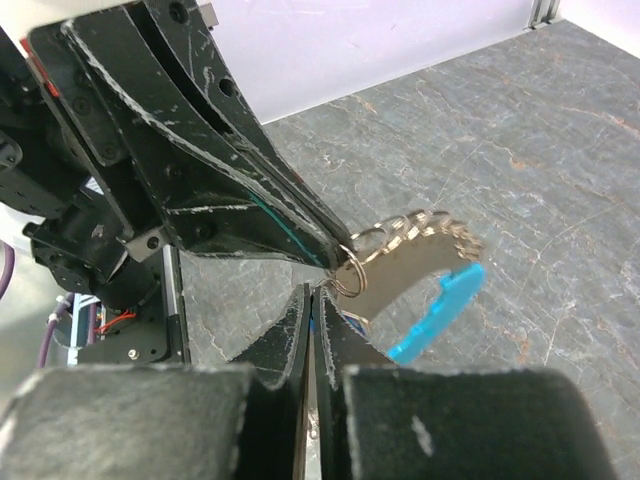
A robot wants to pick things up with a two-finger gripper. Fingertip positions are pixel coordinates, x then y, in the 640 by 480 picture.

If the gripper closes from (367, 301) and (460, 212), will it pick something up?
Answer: No

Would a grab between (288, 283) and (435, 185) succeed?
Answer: No

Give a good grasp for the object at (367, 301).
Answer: [[316, 323], [473, 215]]

